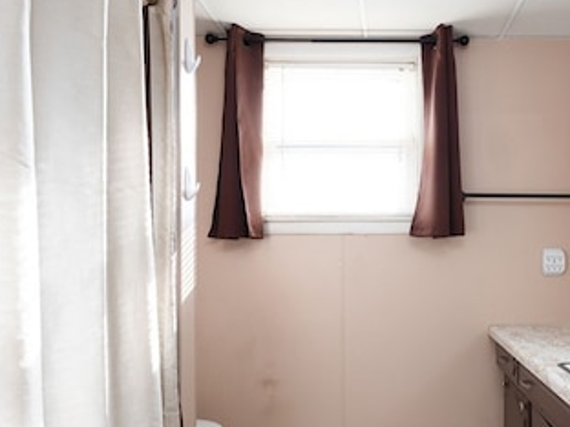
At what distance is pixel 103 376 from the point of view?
3.71ft

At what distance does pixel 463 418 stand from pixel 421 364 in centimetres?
35

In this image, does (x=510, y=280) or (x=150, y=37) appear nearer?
(x=150, y=37)

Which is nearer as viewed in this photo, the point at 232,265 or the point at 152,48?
the point at 152,48

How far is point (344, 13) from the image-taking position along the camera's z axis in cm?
222

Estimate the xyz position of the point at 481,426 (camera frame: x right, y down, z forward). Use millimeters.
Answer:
(989, 1074, 2137)

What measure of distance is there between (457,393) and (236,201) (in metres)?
1.46

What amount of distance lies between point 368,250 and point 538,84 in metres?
1.22

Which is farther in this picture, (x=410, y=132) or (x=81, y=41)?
(x=410, y=132)

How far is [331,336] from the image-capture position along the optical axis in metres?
2.34

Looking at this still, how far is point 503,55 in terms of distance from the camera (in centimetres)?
228

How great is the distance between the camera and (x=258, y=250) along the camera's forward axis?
8.03ft

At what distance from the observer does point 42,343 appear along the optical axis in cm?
108

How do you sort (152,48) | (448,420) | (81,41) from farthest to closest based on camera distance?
(448,420) → (152,48) → (81,41)

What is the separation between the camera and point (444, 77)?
2.21m

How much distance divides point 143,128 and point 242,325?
1304 millimetres

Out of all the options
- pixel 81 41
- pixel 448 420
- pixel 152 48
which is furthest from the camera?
pixel 448 420

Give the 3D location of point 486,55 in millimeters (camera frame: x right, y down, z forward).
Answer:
(1044, -806, 2301)

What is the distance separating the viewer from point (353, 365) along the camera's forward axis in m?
2.30

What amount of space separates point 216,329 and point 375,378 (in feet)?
2.76

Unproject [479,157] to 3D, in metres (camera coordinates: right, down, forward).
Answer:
(1.00, -0.28, 2.27)

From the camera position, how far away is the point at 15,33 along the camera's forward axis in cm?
95

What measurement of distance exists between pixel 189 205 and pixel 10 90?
3.02 feet
